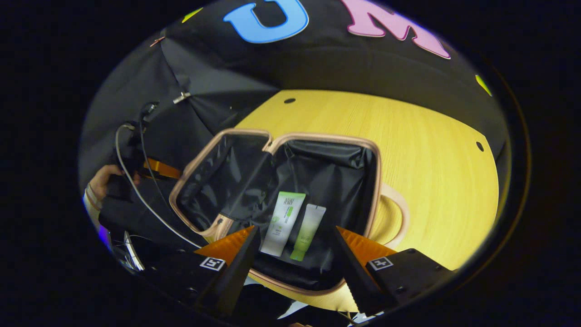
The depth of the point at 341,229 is 13 centimeters.
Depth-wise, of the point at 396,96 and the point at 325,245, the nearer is the point at 325,245.
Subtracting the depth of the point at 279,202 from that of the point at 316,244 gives -8 centimeters.
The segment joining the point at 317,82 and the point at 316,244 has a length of 69 centimeters.
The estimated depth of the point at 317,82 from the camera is 56 centimeters.
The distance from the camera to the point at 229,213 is 23 centimeters.
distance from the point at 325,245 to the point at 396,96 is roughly 64 centimeters
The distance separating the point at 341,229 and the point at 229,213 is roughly 19 centimeters.
